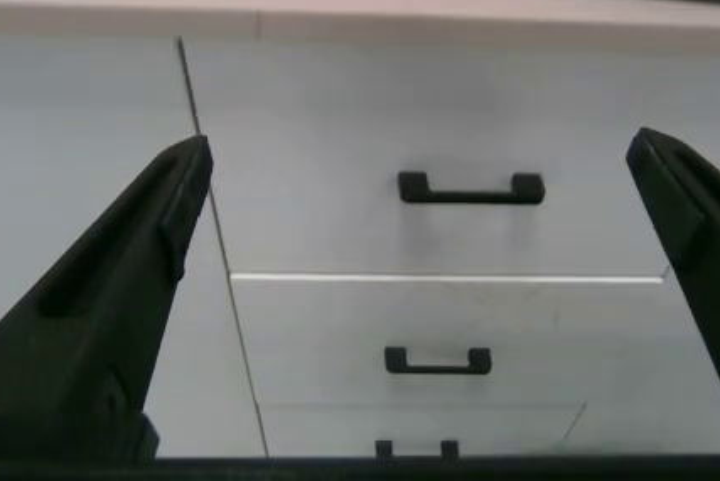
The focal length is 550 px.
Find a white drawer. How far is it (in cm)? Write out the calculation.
Position in the image: (309, 431)
Edge pixels: (263, 432), (567, 432)
Span in pixels = 567 - 263 = 304 px
True span: about 36.1 cm
Distance from the camera = focal length * true span / span in pixels = 550 * 36.1 / 304 = 65.3 cm
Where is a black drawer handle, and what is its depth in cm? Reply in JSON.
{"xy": [526, 193], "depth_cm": 37.0}
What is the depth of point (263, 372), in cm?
53.0
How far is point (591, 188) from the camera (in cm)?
38.8
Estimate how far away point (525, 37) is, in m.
0.293
